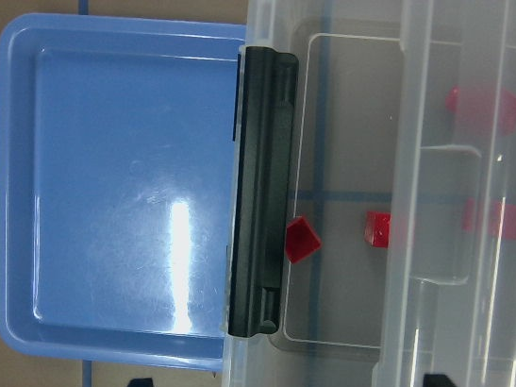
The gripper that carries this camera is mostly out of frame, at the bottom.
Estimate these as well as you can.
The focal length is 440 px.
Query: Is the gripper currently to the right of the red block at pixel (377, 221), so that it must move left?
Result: no
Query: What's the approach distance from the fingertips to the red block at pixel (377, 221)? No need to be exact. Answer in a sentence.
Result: The axial distance from the jaws to the red block at pixel (377, 221) is 24 cm.
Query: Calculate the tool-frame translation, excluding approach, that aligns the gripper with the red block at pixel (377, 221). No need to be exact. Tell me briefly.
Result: Shift 10 cm to the right and 4 cm up.
